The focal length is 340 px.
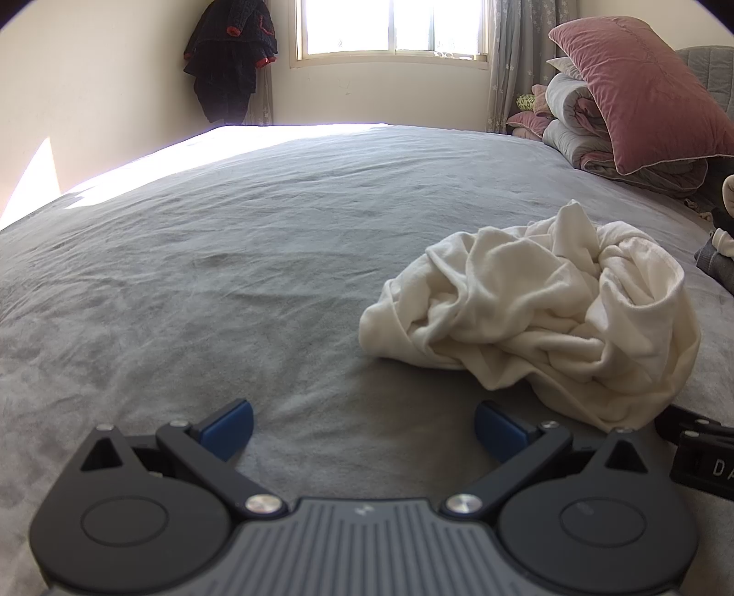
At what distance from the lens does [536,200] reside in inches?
16.53

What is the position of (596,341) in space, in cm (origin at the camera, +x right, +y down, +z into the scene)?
(9.8, 0.8, 12.1)

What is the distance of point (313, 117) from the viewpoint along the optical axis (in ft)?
7.28

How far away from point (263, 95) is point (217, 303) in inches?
103.45

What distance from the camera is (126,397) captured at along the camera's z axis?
0.14m

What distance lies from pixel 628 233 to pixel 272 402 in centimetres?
21.5

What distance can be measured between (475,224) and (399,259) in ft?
0.41

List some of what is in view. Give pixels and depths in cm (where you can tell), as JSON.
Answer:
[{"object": "crumpled white garment", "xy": [542, 312], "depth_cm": 14.8}, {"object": "pink pillow", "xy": [642, 87]}, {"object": "grey bed cover", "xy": [229, 274], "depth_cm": 24.3}, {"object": "dark coat", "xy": [229, 55], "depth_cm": 161.8}, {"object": "bright window", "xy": [390, 27]}]

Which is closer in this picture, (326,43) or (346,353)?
(346,353)

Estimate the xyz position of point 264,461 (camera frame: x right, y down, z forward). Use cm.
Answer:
(-3.9, 5.4, 12.4)

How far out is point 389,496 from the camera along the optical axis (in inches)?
4.40

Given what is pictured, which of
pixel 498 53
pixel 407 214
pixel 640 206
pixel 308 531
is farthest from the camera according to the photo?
pixel 498 53

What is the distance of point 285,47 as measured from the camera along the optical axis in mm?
1907

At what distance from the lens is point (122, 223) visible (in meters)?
0.37

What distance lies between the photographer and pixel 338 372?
0.542 ft

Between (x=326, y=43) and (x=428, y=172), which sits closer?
(x=428, y=172)

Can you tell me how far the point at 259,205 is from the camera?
1.246 feet

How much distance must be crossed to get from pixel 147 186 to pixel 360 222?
0.53 meters
